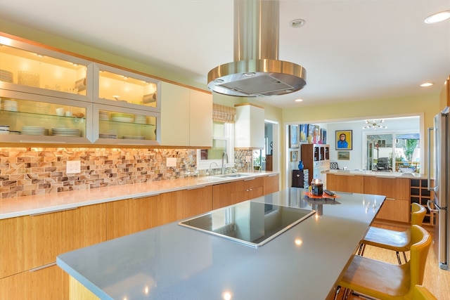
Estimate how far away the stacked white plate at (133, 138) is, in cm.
278.5
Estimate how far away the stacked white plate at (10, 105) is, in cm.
195.4
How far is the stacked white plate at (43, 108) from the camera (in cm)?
213.1
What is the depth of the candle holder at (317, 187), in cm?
233.4
